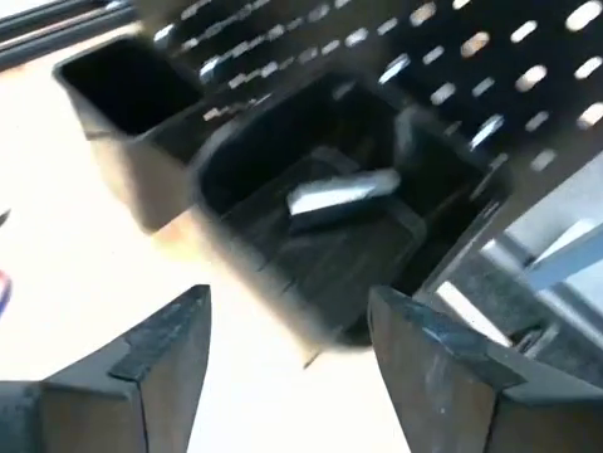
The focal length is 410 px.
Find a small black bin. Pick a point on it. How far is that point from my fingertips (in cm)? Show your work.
Where the fingertips would meet: pixel (291, 298), depth ≈ 10.9 cm
Small black bin: pixel (342, 126), depth ≈ 21.5 cm
Ahead = object depth - fingertip depth = 21.5 - 10.9 = 10.6 cm
Right of the fingertips ≈ 3.7 cm
Down from the fingertips ≈ -7.3 cm
Total distance = sqrt(ahead^2 + right^2 + down^2) = sqrt(10.6^2 + 3.7^2 + (-7.3)^2) = 13.4 cm
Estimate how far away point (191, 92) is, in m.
0.31
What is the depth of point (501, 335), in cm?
39.8
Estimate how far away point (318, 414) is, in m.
0.36
